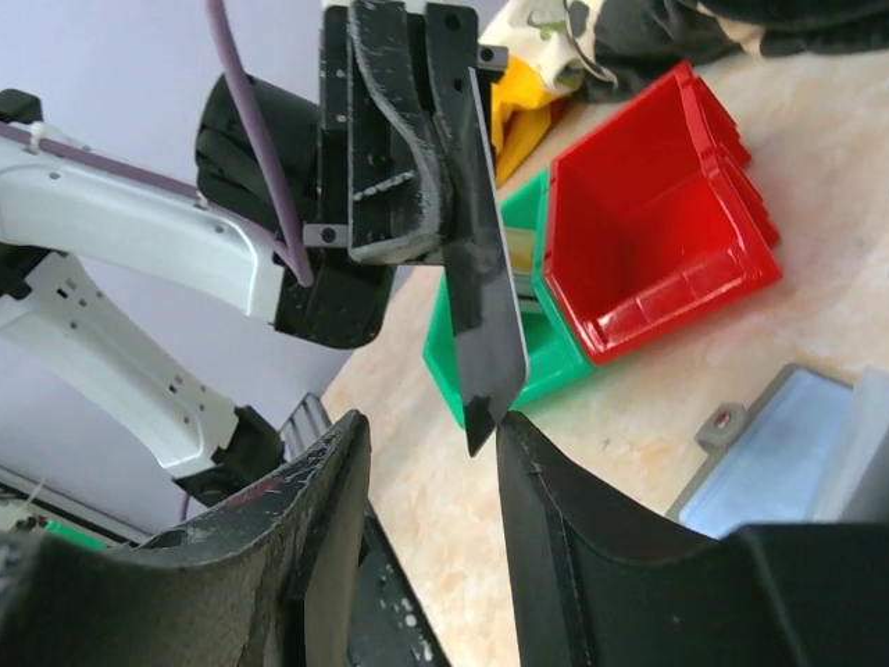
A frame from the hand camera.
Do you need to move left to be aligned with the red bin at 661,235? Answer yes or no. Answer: no
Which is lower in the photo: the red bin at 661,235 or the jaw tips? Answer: In the photo, the jaw tips appear lower than the red bin at 661,235.
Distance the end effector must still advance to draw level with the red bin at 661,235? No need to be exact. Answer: 26 centimetres in the pointing direction.
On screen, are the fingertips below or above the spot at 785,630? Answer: In the image, the fingertips are above the spot at 785,630.
